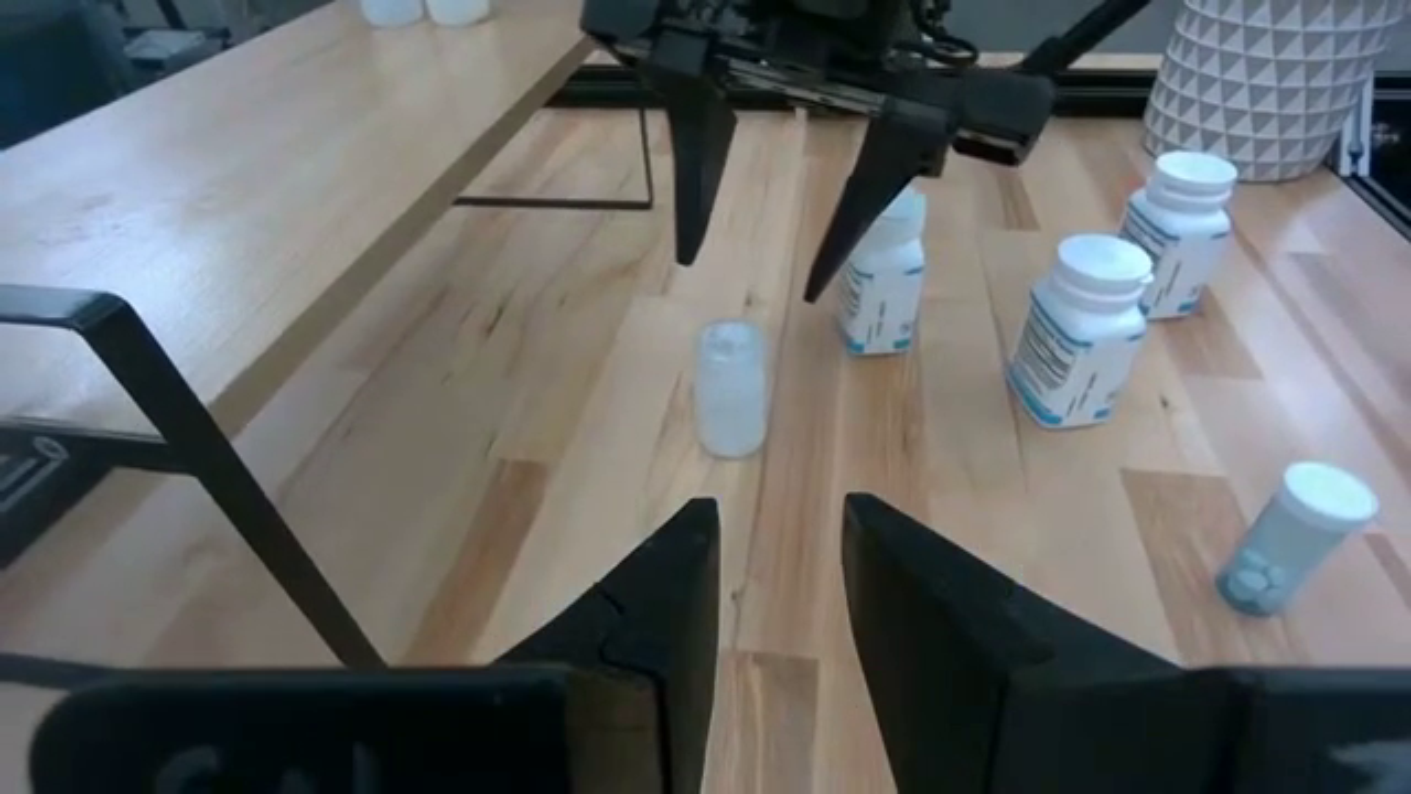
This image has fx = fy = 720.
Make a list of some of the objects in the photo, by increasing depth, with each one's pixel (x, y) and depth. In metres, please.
1. white plastic container: [1317, 506]; 0.235 m
2. white plastic container: [730, 384]; 0.309 m
3. white plastic container: [1081, 338]; 0.316 m
4. white plastic container: [1180, 221]; 0.378 m
5. white textured pot: [1266, 87]; 0.496 m

